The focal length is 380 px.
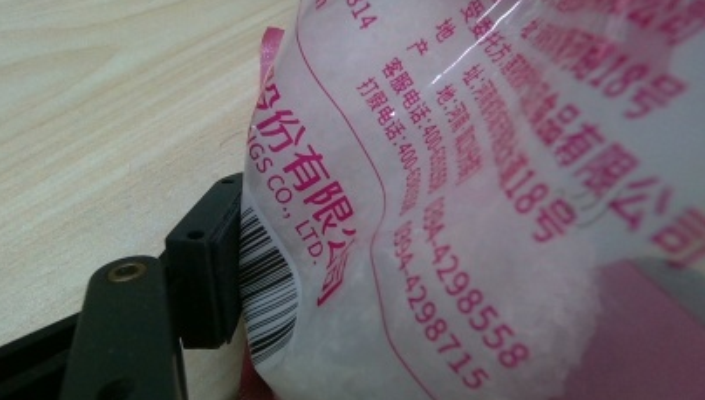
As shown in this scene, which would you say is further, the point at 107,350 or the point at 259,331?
the point at 259,331

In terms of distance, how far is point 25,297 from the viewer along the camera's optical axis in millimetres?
95

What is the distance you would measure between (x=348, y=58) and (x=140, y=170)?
82 mm

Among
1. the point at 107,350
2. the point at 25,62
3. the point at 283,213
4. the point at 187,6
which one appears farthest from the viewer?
the point at 187,6

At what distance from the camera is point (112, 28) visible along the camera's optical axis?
14.3 centimetres

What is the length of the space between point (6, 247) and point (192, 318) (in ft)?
0.21

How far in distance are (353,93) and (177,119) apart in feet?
0.27

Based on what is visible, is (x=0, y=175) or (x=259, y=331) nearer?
(x=259, y=331)

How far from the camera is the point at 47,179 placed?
11.0 cm

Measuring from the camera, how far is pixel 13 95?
0.12 metres

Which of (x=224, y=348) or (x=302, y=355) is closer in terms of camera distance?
(x=302, y=355)

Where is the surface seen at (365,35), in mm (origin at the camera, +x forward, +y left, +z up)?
(69, -2, 30)

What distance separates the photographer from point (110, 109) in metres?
0.13

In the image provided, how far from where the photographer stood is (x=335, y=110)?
72mm

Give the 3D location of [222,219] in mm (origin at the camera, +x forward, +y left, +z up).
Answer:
(81, 28, -4)

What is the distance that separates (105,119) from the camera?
0.12 meters

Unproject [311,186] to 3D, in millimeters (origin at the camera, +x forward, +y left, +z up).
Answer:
(76, 8, 3)

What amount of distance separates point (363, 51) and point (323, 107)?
0.01 metres

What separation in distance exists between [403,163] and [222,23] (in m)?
0.12

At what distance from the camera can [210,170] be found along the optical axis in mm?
120

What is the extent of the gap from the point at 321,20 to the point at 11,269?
0.10m

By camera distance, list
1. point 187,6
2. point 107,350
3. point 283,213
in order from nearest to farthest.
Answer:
1. point 107,350
2. point 283,213
3. point 187,6

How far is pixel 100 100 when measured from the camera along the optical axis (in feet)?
0.42
